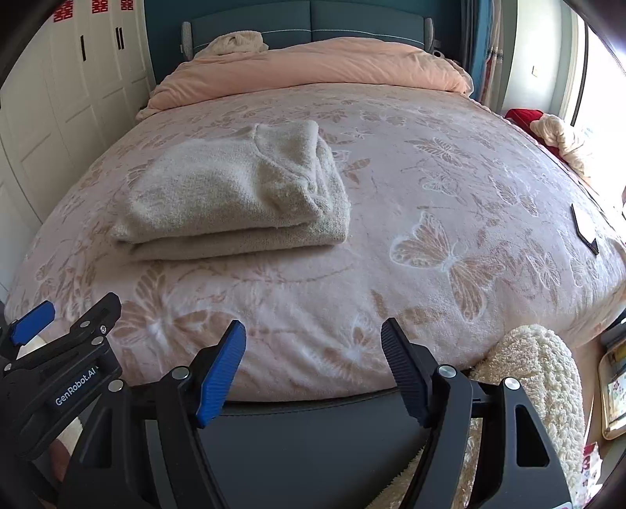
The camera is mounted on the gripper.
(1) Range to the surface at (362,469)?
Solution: Approximately 13.7 cm
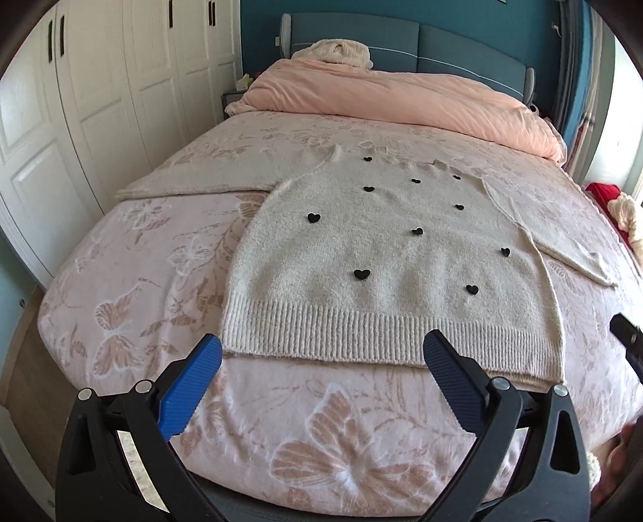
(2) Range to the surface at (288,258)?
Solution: Approximately 30.9 cm
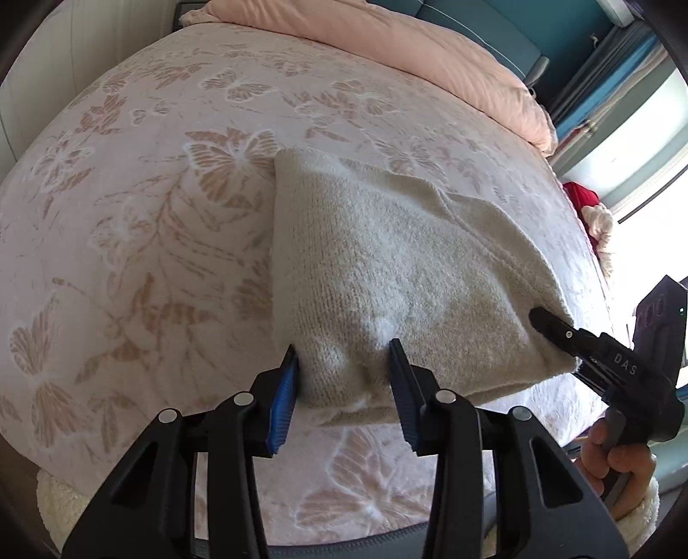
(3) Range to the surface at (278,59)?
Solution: Approximately 41.3 cm
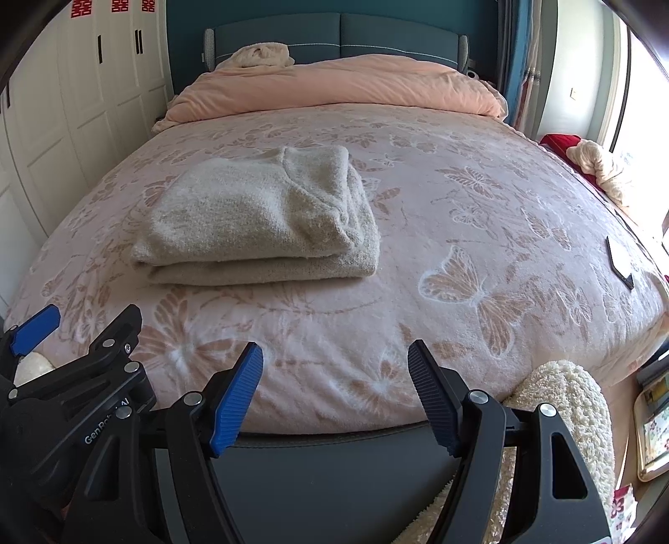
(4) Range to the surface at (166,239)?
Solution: Approximately 20.3 cm
